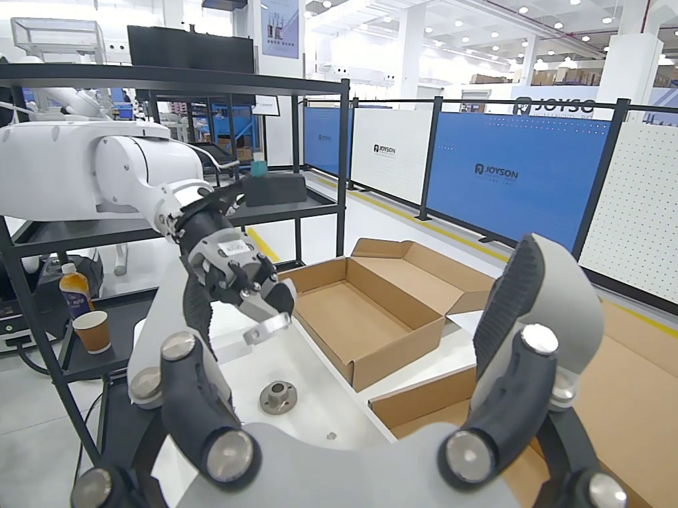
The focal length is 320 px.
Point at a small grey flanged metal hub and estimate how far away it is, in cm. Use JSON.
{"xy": [280, 394], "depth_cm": 44.0}
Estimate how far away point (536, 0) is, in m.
4.762
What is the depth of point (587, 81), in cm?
550.1
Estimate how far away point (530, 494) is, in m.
0.337
